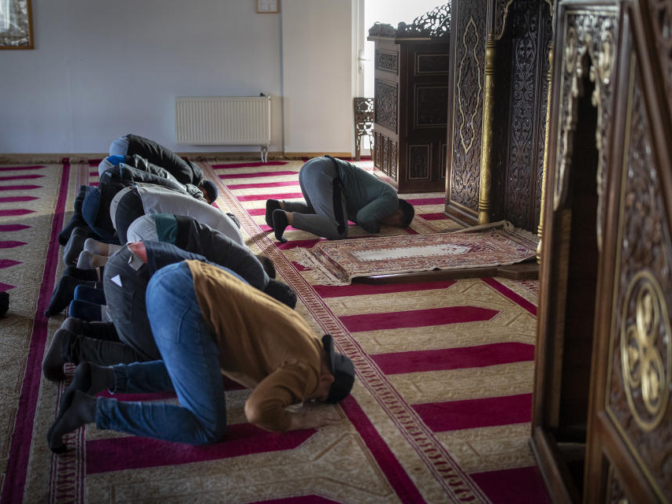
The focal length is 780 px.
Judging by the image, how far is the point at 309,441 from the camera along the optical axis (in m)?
2.78

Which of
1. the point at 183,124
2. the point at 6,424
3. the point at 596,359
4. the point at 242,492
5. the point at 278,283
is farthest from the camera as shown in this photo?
the point at 183,124

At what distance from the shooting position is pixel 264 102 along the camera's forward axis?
8.85 metres

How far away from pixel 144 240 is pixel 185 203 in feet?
3.02

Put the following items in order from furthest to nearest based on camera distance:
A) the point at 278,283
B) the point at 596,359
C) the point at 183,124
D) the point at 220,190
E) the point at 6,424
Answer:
the point at 183,124
the point at 220,190
the point at 278,283
the point at 6,424
the point at 596,359

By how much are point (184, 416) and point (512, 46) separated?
12.8 feet

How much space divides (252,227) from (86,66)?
3.94 m

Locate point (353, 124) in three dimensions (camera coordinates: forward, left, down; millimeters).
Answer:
(9031, -202, -1479)

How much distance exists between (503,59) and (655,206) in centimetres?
416

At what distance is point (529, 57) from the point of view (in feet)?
17.6

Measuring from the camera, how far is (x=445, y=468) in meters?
2.61

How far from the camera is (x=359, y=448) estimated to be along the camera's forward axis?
273 centimetres

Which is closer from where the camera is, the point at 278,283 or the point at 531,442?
the point at 531,442

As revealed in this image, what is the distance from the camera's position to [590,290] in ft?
8.34

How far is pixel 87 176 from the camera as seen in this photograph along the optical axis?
7.97 meters

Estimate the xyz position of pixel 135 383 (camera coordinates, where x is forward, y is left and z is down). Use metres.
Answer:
(3.06, 0.79, 0.52)

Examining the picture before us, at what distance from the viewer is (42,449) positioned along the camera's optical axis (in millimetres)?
2746

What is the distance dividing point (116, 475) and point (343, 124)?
22.6 ft

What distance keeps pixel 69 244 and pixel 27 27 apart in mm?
4838

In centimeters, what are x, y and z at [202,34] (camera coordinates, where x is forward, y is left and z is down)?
(872, 150, -244)

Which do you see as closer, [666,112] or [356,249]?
[666,112]

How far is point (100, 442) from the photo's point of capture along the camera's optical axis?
9.15 feet

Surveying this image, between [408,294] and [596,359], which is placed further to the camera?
[408,294]
